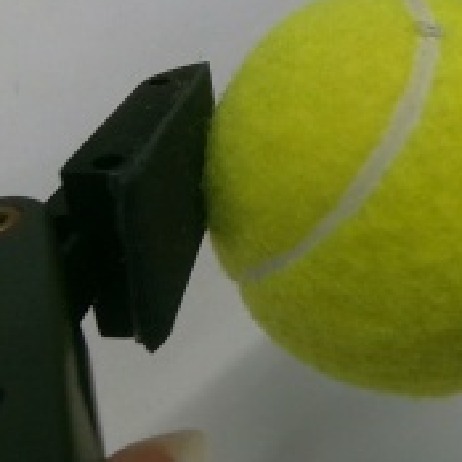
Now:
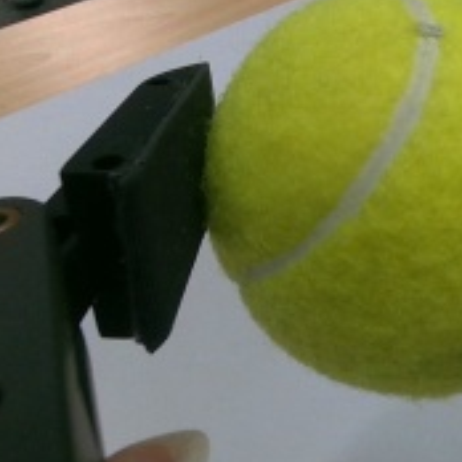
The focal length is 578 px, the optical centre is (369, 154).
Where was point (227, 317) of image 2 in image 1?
hidden
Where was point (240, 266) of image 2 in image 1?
on the gripper
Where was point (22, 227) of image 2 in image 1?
on the gripper
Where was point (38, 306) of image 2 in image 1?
on the gripper
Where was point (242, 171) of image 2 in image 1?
on the gripper
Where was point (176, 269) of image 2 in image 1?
on the gripper
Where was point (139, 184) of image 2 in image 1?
on the gripper
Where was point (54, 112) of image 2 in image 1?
out of view
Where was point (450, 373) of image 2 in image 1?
on the gripper
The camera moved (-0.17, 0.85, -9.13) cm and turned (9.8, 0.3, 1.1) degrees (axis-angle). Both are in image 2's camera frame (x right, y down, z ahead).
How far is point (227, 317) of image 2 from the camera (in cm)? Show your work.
Same point in image 1: hidden, so can't triangulate
Estimated depth ≈ 25.5 cm
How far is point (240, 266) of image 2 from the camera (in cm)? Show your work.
Same point in image 1: it moves with the camera, so can't triangulate
Estimated depth ≈ 7.6 cm
